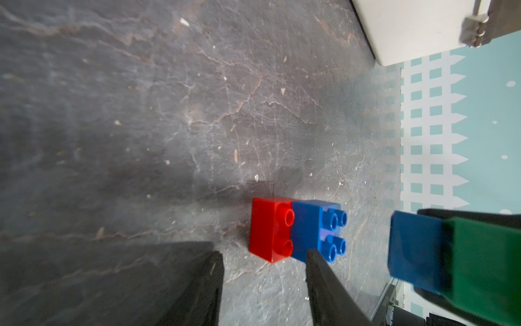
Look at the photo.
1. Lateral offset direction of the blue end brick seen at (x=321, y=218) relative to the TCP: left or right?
right
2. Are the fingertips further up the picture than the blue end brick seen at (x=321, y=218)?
no
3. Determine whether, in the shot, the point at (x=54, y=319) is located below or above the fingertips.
below
